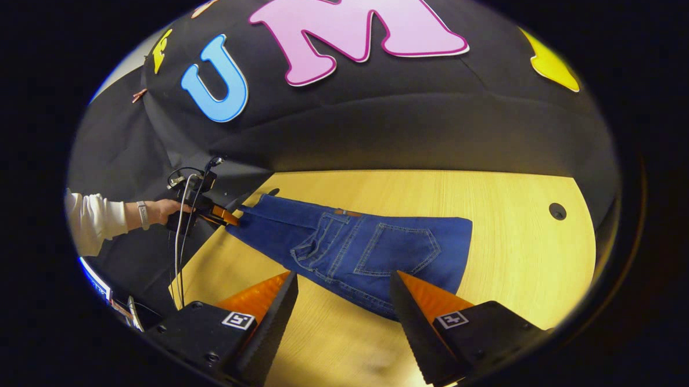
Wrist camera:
[request] What distance separates the point at <406, 172> from the camera? Roughly is fine.
[reply] 50 centimeters
[request] Find the depth of the point at <449, 230>. Roughly is fine.
[reply] 27 centimeters
[request] Along the viewing direction, how far away is the point at <387, 179>? Roughly is fine.
[reply] 51 centimeters
[request] checking depth order, the point at <408, 140> or the point at <381, 101> nearer the camera?
[reply] the point at <381, 101>
[request] Quick one: depth of the point at <249, 241>? Roughly is fine.
[reply] 45 centimeters
[request] How far back from the lens is the point at <415, 184>? Roughly is fine.
[reply] 46 centimeters
